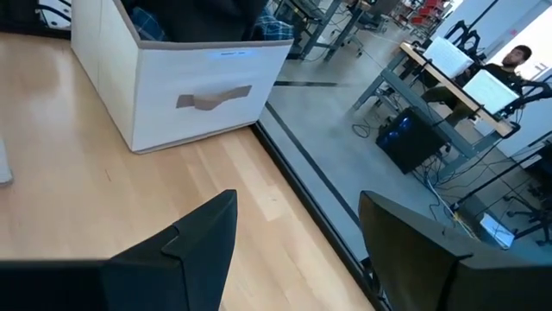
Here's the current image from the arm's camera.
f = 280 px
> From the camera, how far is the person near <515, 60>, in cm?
~273 cm
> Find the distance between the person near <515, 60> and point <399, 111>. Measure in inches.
~45 in
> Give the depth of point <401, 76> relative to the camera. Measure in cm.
~328 cm
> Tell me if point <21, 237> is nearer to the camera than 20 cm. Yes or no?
no
